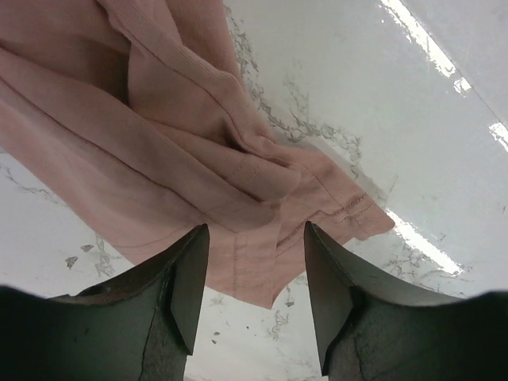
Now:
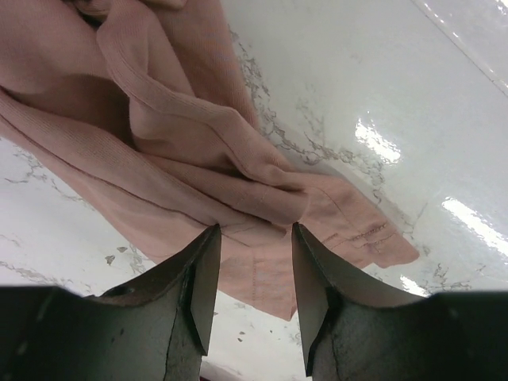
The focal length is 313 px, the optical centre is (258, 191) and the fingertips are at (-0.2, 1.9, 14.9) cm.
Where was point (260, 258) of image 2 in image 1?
[242, 244]
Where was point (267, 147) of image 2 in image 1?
[260, 118]
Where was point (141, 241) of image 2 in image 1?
[116, 230]
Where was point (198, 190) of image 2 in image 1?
[196, 158]
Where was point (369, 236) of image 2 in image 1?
[350, 208]
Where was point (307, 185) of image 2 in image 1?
[293, 160]
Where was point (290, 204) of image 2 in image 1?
[281, 174]
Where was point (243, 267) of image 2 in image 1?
[224, 255]
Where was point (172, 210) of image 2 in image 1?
[162, 186]
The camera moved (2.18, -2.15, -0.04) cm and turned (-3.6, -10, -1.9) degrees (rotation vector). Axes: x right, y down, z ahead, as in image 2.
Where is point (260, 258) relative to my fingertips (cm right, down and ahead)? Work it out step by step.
In image 1: (242, 244)
Lens distortion: small
Without the rotation = (242, 244) rotated by (3.6, 10, 1.9) degrees = (295, 225)
Disparity in x = 295 − 260 = 35 px
Pixels from centre = 295 − 258 = 37 px
Depth = (focal length × move right − pixels from centre × move ahead) ÷ disparity = (313 × 2.18 − 37 × (-0.04)) ÷ 35 = (682.34 − (-1.48)) ÷ 35 = 683.82 ÷ 35 = 19.5 cm
Right of the camera = (x − centre x) × depth ÷ focal length = (260 − 258) × 19.5 ÷ 313 = 0.1 cm
Down from the camera = (y − centre y) × depth ÷ focal length = (258 − 191) × 19.5 ÷ 313 = 4.2 cm
Offset = (right, down, depth) − fingertips = (0.1, 4.2, 19.5) − (-0.2, 1.9, 14.9) = (0.3, 2.3, 4.6) cm
Would closing now pinch that exact spot? no
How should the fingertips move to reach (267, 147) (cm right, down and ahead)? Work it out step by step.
In image 1: (260, 118)
Lens distortion: small
Without the rotation = (260, 118) rotated by (3.6, 10, 1.9) degrees = (319, 96)
Disparity in x = 319 − 267 = 52 px
Pixels from centre = 319 − 258 = 61 px
Depth = (focal length × move right − pixels from centre × move ahead) ÷ disparity = (313 × 2.18 − 61 × (-0.04)) ÷ 52 = (682.34 − (-2.44)) ÷ 52 = 684.78 ÷ 52 = 13.2 cm
Right of the camera = (x − centre x) × depth ÷ focal length = (267 − 258) × 13.2 ÷ 313 = 0.4 cm
Down from the camera = (y − centre y) × depth ÷ focal length = (147 − 191) × 13.2 ÷ 313 = -1.9 cm
Offset = (right, down, depth) − fingertips = (0.4, -1.9, 13.2) − (-0.2, 1.9, 14.9) = (0.6, -3.8, -1.7) cm
Would closing now pinch that exact spot? no
